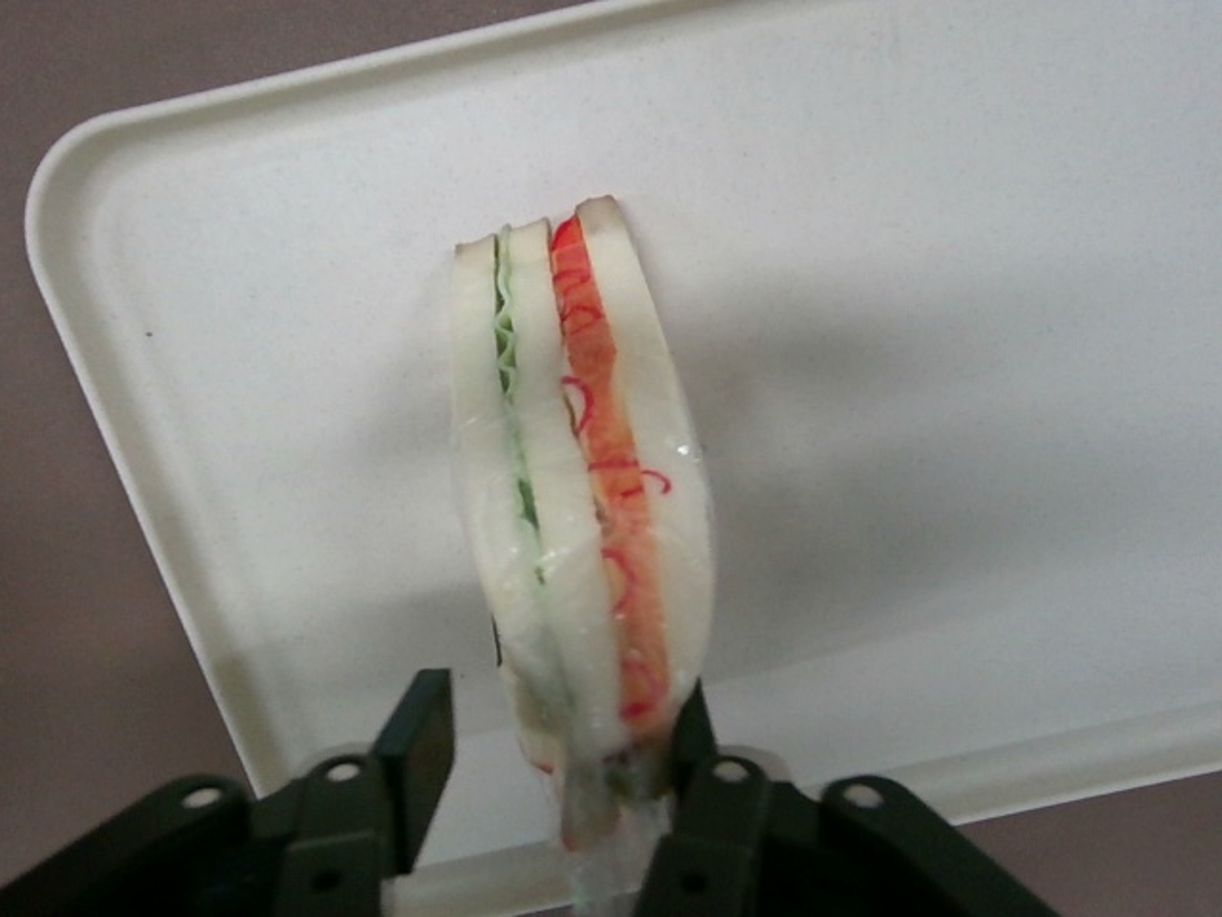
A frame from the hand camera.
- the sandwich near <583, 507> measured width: 44 mm
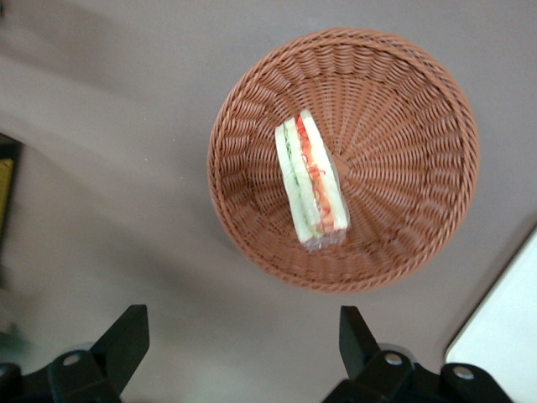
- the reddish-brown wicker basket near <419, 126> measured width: 289 mm
